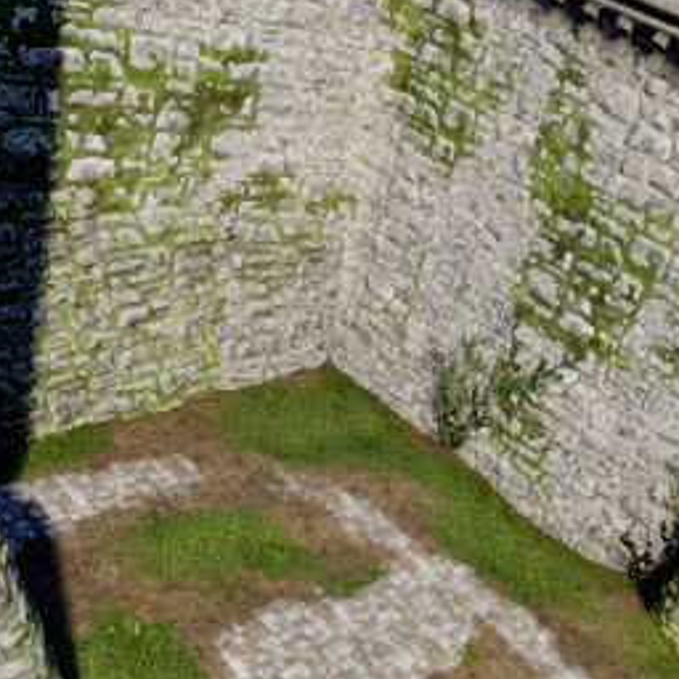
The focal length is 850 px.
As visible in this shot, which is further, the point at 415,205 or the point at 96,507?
the point at 415,205

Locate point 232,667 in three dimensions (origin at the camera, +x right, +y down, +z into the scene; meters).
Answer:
(-2.06, 6.58, 17.15)

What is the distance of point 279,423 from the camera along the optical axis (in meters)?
24.7

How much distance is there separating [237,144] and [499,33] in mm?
7278

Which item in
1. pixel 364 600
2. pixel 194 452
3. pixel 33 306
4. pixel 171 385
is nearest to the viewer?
pixel 364 600

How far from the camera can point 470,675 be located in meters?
18.2

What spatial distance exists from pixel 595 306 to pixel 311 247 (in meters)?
8.92

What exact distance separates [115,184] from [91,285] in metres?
2.40

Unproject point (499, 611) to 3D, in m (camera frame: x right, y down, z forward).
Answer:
(3.89, 6.68, 19.87)

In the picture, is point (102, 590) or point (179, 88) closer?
point (102, 590)

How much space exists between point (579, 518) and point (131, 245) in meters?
13.5

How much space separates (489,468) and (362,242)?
7992mm

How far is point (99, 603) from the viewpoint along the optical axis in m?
17.6

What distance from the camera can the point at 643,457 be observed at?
21186mm

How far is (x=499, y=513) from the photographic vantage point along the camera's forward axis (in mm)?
23536

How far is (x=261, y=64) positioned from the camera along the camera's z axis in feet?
75.3

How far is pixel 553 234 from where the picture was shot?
22.3 m

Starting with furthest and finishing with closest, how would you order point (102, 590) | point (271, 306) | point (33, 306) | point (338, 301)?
point (338, 301), point (271, 306), point (33, 306), point (102, 590)

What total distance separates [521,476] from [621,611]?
17.2 ft

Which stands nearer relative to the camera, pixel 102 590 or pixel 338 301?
pixel 102 590

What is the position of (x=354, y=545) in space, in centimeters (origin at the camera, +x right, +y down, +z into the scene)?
(42, 513, 2102)

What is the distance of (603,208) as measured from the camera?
69.3 feet

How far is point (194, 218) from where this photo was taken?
2369 centimetres
